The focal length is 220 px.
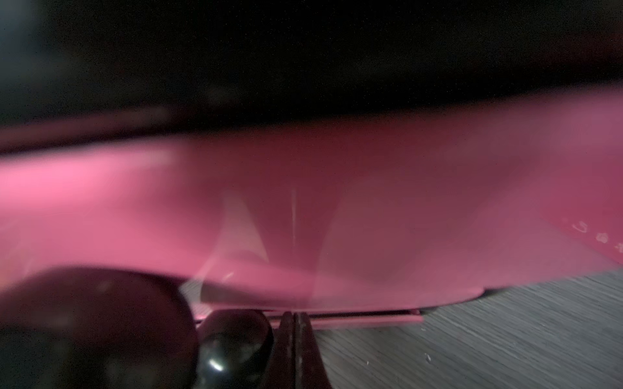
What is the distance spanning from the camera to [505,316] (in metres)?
0.148

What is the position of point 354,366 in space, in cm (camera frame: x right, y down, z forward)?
(3.6, 10.6, 14.5)

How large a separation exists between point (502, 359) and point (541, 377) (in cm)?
2.0

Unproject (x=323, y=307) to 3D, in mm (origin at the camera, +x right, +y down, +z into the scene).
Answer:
(11, 49, 102)

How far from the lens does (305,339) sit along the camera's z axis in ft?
0.249

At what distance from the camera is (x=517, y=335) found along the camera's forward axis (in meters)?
0.142

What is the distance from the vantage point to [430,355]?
14.3 cm

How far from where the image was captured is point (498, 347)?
0.140m

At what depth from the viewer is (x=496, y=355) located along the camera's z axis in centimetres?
13.9

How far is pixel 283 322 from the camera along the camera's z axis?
0.084m

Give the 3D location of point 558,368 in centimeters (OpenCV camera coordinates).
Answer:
(15.6, 9.7, 13.2)

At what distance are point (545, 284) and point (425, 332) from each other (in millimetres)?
93

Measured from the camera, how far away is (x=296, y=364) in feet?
0.212

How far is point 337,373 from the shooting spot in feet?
0.201
